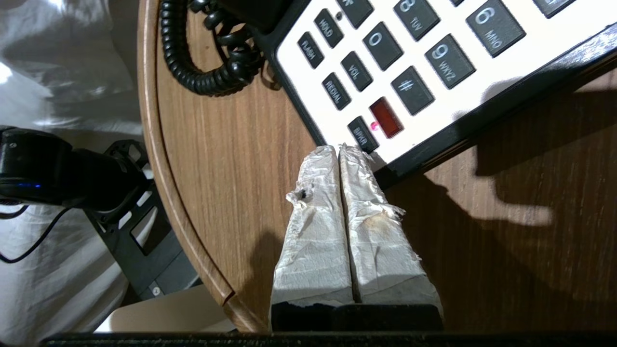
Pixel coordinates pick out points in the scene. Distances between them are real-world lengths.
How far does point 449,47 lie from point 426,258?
10.1cm

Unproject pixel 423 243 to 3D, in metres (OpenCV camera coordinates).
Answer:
(0.058, 0.034, 0.156)

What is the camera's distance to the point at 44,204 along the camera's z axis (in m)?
0.399

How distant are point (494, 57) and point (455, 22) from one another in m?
0.017

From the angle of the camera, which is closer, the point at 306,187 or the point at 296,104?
the point at 306,187

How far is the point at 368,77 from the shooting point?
0.120m

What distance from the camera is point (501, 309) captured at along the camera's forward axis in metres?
0.141

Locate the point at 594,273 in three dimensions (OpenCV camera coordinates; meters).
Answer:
(0.112, 0.038, 0.120)

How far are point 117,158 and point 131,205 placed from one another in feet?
0.264

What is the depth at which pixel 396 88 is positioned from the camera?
0.114m

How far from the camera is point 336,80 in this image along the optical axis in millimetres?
130

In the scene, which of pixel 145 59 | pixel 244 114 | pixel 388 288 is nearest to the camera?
pixel 388 288

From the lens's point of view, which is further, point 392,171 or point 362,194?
point 392,171

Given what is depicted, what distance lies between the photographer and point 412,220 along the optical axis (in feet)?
0.513

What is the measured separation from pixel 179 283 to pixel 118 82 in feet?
1.037

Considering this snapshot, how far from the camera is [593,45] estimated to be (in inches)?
3.10

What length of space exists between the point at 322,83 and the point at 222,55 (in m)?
0.097

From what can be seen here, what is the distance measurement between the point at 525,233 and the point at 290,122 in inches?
5.12

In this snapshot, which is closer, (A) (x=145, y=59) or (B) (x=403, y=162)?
(B) (x=403, y=162)

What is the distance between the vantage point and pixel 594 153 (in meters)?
0.114

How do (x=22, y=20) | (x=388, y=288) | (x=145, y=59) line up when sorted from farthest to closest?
(x=22, y=20)
(x=145, y=59)
(x=388, y=288)

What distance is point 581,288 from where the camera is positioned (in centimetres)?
12.3

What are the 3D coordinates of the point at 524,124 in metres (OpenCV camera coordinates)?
(0.088, -0.021, 0.125)
